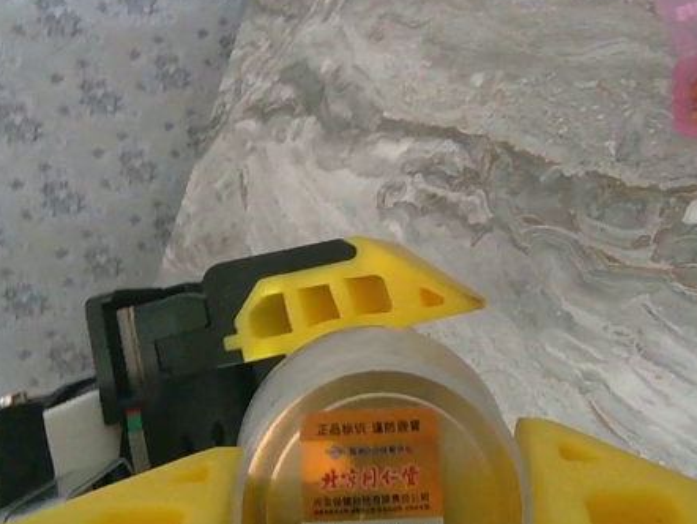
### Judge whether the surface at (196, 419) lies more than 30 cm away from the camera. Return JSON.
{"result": false}

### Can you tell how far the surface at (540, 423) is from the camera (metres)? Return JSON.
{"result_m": 0.091}

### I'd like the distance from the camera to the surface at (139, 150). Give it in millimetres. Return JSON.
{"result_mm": 705}

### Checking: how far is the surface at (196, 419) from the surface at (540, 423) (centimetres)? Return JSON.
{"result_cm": 10.1}

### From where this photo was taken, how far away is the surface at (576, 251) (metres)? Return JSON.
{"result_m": 0.330}

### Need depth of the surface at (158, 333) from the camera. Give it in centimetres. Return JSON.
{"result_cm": 16.1}

